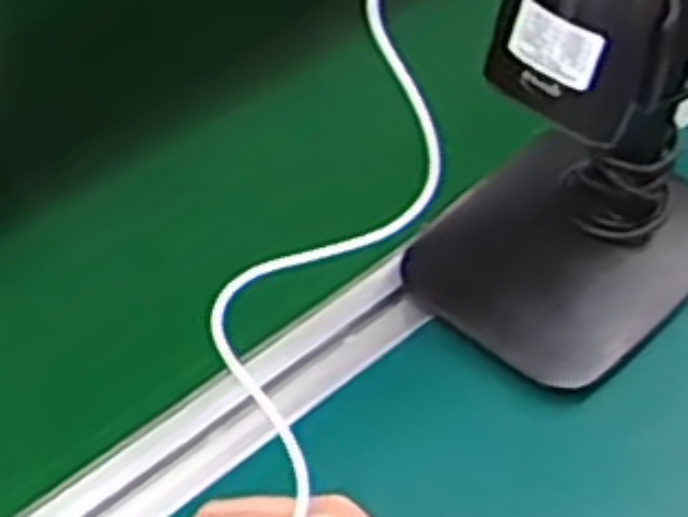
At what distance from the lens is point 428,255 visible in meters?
0.673

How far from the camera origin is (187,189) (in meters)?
0.844

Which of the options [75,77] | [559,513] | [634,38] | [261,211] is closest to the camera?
[634,38]

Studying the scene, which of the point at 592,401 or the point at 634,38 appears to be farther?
the point at 592,401

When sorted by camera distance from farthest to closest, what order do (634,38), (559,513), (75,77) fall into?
(75,77) → (559,513) → (634,38)

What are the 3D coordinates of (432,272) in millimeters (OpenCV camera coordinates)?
(46, 7, 664)

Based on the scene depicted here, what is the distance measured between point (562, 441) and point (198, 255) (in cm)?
32.9

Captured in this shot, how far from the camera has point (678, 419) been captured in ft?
2.039

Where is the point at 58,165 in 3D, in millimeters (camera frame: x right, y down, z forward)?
(-247, -80, 1056)

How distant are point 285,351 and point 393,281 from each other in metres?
0.069

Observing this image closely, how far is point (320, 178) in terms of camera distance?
2.629 ft

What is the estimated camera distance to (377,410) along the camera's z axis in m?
0.629

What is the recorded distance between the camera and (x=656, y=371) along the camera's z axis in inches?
24.95

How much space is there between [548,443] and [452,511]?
5.7 centimetres

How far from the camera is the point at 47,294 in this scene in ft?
2.905

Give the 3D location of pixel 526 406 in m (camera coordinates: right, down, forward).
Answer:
(0.088, 0.071, 0.626)

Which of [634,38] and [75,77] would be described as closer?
[634,38]

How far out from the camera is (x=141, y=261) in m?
0.871

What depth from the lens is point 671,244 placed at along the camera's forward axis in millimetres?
676

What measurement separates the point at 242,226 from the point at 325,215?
0.217 feet

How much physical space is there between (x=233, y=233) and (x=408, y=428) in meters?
0.266

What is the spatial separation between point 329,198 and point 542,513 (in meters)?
0.274

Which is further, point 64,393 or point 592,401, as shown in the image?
point 64,393
